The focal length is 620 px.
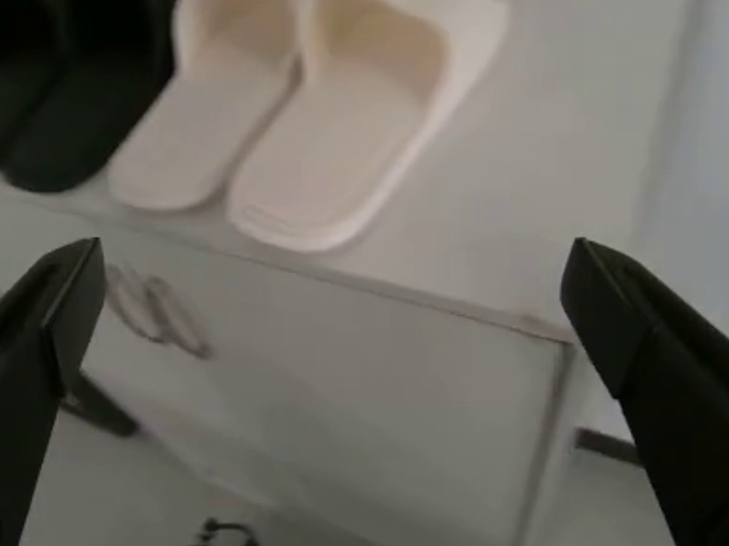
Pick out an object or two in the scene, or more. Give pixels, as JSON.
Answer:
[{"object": "cream slippers", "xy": [319, 83]}]

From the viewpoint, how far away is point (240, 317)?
377 mm

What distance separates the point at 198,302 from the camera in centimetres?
38.4

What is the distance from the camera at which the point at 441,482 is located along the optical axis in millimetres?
481

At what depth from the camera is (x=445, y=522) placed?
1.895 feet

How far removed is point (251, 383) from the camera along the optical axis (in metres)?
0.474

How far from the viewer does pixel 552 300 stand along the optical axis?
0.263m

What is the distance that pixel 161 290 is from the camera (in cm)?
39.5
